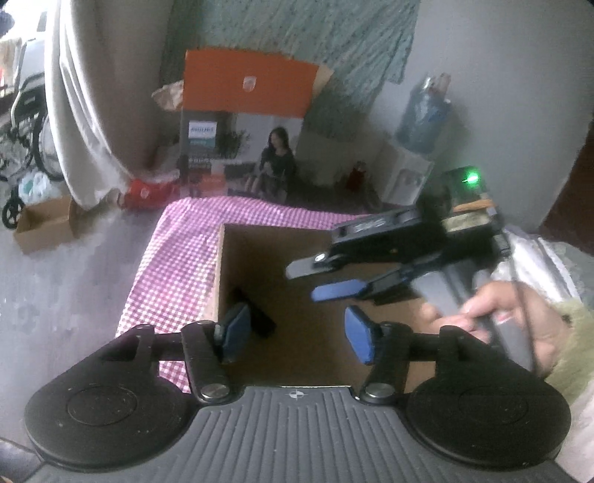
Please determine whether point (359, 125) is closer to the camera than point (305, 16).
no
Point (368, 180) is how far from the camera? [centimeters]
Point (368, 180) has a depth from the camera of 170.8 centimetres.
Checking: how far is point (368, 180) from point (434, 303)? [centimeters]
The distance from point (368, 180) to point (434, 303) is 161.4 centimetres.
